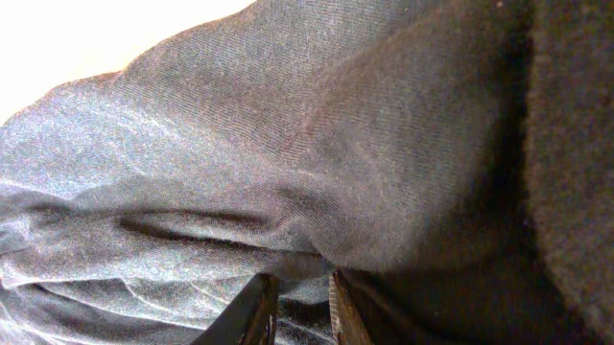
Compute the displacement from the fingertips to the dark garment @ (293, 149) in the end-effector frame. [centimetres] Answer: Shift 0.3 centimetres left, 4.2 centimetres up and 0.6 centimetres forward.
